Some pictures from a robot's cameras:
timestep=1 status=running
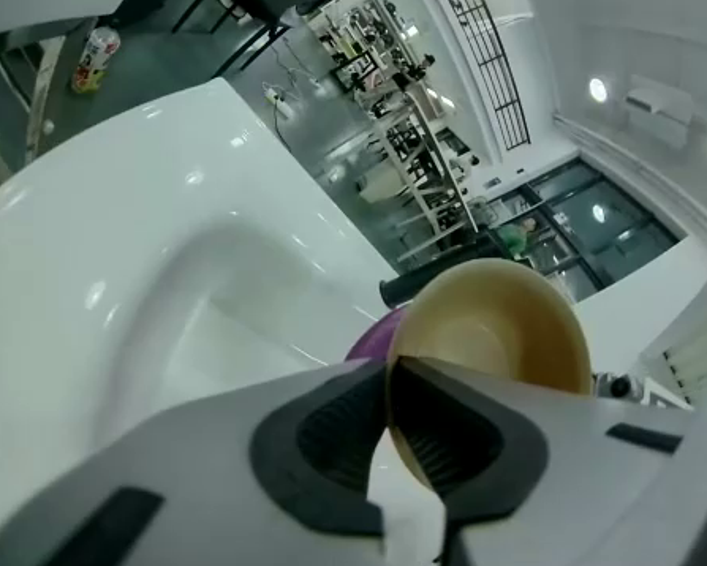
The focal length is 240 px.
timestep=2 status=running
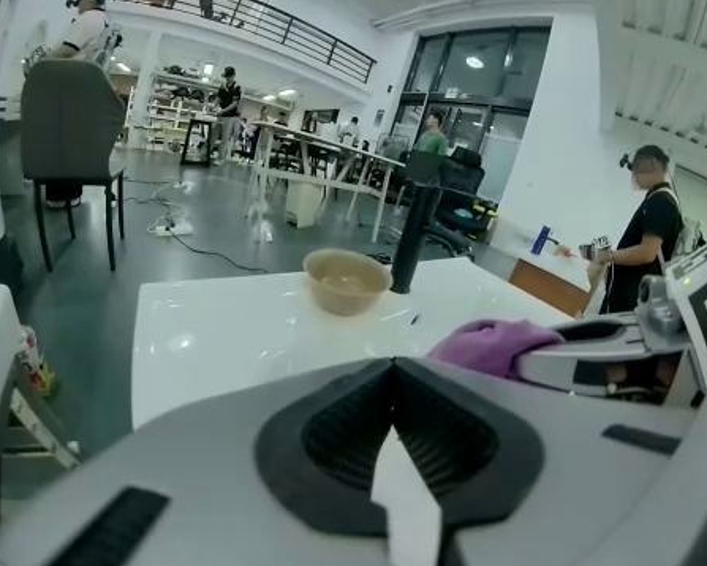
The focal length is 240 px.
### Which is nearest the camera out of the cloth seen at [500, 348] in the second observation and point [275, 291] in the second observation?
The cloth seen at [500, 348] in the second observation.

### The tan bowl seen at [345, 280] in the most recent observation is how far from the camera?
0.34 metres.

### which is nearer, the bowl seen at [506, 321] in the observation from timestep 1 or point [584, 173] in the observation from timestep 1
The bowl seen at [506, 321] in the observation from timestep 1.

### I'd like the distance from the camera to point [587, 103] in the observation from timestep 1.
2.67 metres.

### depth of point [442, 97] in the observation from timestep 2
3.59 metres.

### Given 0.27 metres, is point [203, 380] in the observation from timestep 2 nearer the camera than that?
Yes.

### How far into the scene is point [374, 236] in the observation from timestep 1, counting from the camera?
1.75 metres.

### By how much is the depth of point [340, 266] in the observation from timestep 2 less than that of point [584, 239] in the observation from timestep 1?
2.70 metres.

